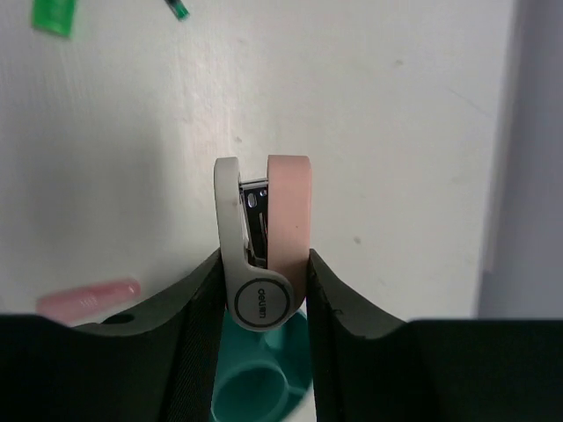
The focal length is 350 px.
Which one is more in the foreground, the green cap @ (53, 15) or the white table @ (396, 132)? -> It's the green cap.
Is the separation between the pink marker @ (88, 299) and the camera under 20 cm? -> no
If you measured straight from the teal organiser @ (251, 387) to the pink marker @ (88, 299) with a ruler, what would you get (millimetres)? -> About 171 mm apart.
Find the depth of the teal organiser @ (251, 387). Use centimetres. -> 31.5 cm, roughly.
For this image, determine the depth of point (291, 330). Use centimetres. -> About 36.5 cm from the camera.
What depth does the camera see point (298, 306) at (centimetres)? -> I'd estimate 13.3 cm.
